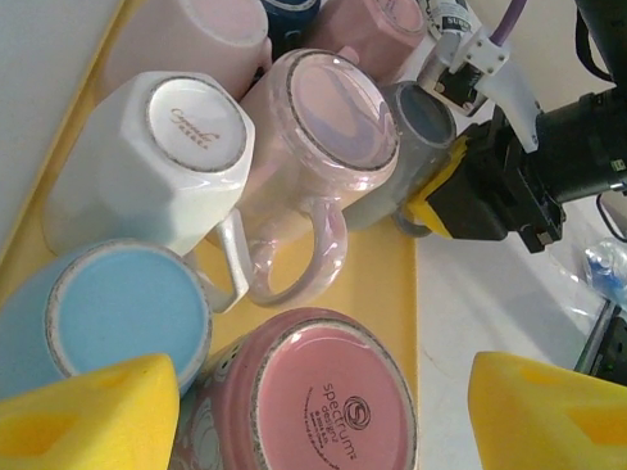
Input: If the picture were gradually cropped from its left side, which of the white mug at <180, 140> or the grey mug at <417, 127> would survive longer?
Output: the grey mug
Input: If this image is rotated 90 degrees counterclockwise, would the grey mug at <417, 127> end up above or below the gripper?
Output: above
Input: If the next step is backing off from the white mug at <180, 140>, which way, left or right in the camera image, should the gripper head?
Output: right
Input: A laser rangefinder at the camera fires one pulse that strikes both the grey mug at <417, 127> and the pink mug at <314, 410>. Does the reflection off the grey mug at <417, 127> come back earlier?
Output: no
